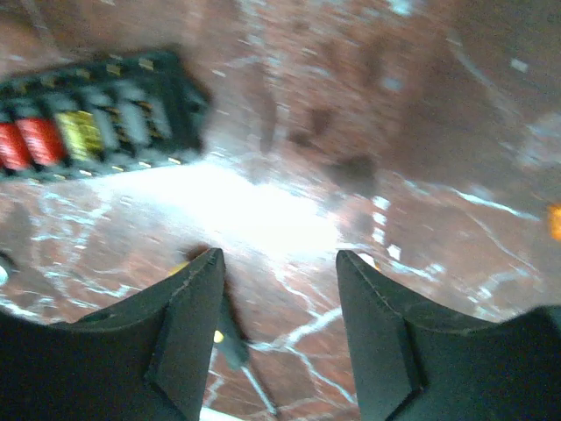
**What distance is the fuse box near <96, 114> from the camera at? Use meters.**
approx. 0.144 m

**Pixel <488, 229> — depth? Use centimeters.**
approx. 18.0 cm

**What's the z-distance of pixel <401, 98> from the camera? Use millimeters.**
approx. 155 mm

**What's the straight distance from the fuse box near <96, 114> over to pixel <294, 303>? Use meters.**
approx. 0.148 m

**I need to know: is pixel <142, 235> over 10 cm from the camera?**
yes

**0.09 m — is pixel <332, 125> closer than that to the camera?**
no

